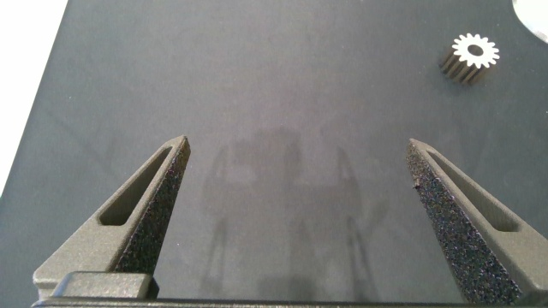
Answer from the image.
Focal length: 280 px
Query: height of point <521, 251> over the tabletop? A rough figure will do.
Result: Measured up from the tabletop, point <521, 251> is at 158 mm.
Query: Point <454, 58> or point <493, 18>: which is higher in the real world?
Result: The one that's higher is point <454, 58>.
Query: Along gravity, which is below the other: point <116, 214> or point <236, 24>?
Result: The one that's lower is point <236, 24>.
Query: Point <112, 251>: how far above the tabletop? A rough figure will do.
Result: Point <112, 251> is 161 mm above the tabletop.
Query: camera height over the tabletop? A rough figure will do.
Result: The lens's height over the tabletop is 233 mm.
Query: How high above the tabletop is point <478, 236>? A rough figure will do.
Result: Relative to the tabletop, the height of point <478, 236> is 152 mm.
